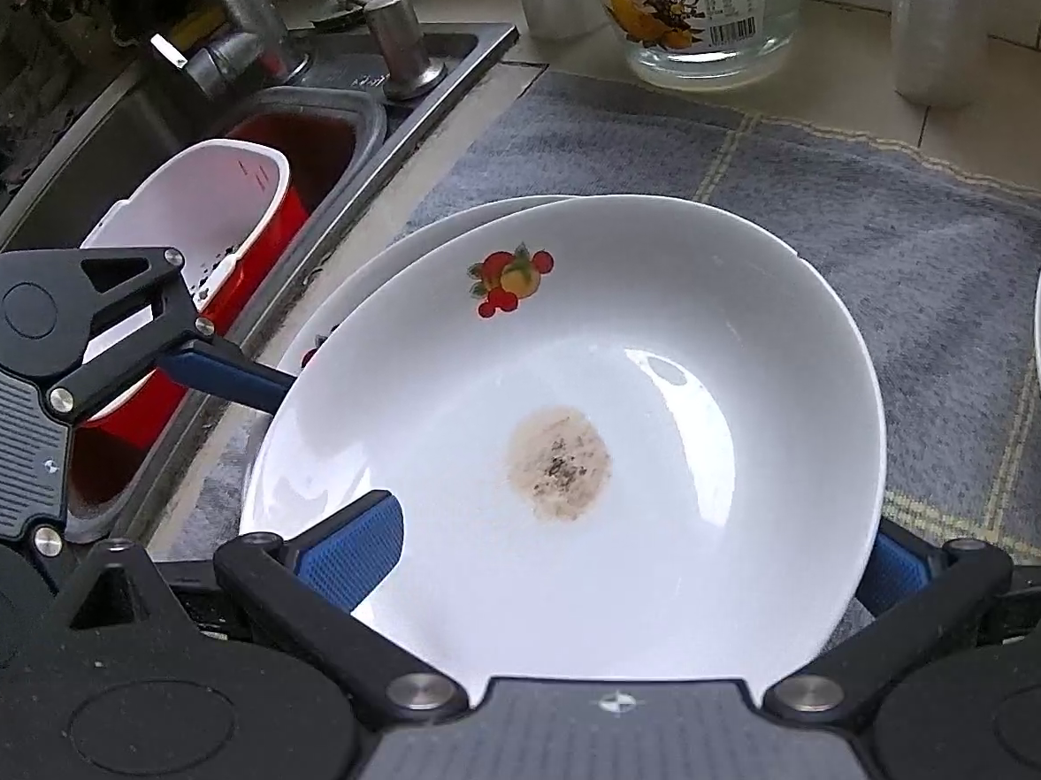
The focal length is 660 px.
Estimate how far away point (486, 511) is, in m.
0.168
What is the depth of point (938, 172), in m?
0.241
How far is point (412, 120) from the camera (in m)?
0.326
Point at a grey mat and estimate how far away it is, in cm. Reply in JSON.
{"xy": [905, 236], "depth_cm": 22.8}
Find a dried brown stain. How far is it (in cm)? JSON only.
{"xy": [560, 463], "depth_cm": 17.1}
